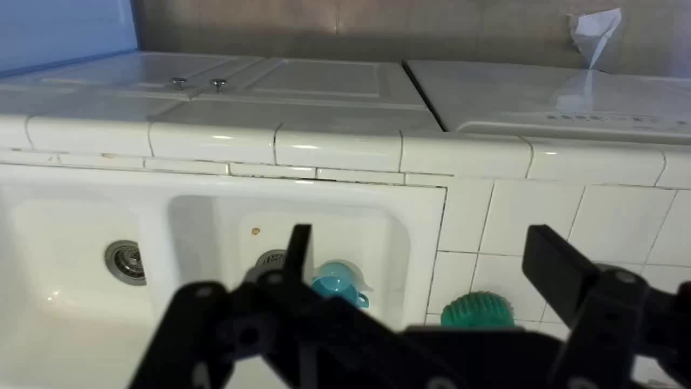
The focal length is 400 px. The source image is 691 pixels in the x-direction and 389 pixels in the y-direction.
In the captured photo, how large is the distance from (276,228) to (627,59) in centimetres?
80.7

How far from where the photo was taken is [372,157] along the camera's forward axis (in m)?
0.489

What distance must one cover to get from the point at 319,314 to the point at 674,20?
40.79 inches

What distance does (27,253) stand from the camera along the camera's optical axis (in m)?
0.817

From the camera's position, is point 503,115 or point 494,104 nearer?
point 503,115

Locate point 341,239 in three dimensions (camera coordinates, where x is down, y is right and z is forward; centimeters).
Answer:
(8.6, -0.9, 76.7)

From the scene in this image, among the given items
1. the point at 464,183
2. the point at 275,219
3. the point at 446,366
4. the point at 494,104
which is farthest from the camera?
the point at 275,219

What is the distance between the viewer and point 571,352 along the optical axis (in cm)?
7.7

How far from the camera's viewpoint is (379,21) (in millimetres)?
840

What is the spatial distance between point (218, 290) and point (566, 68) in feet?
3.175

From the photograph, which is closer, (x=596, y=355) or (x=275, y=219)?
(x=596, y=355)

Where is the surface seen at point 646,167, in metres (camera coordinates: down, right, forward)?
(-0.034, 0.366, 0.483)

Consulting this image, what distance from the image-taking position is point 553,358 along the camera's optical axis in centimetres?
8.6

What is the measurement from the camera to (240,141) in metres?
0.491

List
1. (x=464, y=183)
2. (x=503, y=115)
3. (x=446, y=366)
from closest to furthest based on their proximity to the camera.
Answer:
(x=446, y=366), (x=464, y=183), (x=503, y=115)

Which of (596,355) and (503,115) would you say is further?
(503,115)

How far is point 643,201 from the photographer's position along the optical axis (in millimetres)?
505

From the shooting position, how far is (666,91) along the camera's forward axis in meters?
0.727

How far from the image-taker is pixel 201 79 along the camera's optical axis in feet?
2.288

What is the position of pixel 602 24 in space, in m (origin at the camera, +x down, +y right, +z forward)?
(-0.347, 0.520, 0.804)

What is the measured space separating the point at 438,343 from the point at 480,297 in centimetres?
52.3

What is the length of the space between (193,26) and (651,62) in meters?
0.979

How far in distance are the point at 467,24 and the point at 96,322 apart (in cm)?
101.7
